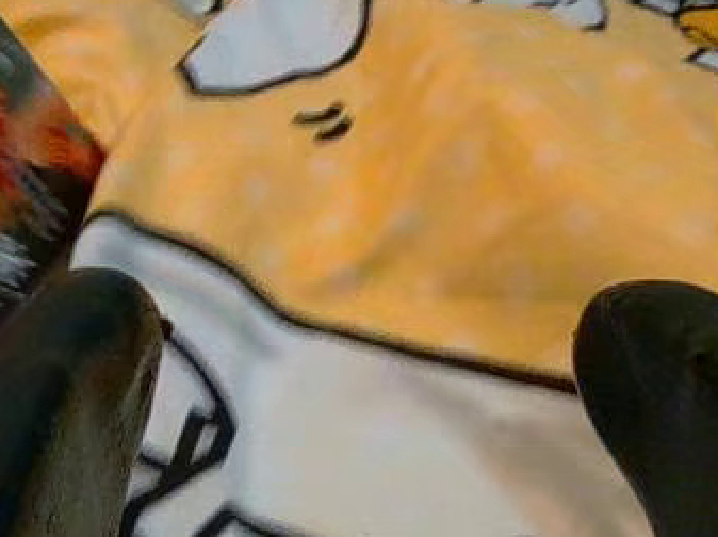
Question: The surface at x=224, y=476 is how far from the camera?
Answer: 249 mm.

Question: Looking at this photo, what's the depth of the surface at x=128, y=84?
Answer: 348 mm.

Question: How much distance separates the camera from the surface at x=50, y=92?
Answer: 312 mm.

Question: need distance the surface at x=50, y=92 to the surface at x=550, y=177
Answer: 182 mm.

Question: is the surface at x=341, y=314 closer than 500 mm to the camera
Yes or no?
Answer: Yes.

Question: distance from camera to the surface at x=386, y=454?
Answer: 259 mm.

